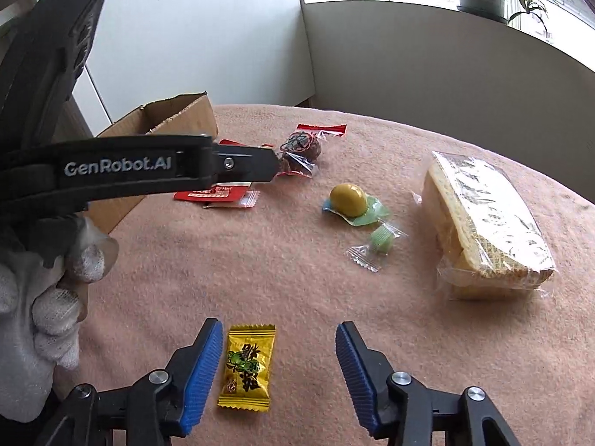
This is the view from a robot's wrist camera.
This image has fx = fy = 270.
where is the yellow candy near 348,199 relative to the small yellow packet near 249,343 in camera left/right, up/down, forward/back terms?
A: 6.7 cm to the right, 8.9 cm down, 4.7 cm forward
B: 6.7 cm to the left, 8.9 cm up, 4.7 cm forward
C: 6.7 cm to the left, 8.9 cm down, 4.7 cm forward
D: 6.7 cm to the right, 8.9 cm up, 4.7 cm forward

D

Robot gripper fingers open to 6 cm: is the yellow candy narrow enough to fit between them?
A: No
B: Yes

B

